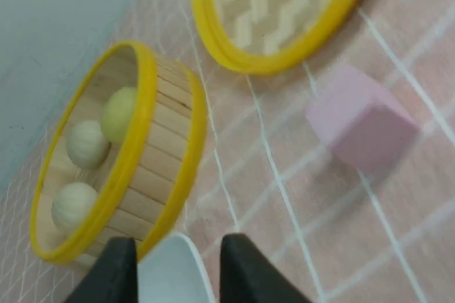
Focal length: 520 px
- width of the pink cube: 4.9cm
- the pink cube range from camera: 25.5cm
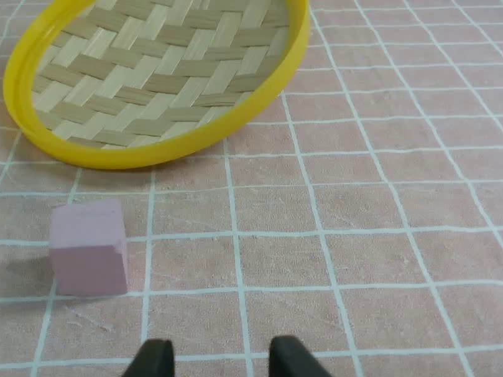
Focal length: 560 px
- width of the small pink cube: 3.6cm
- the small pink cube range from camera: 27.4cm
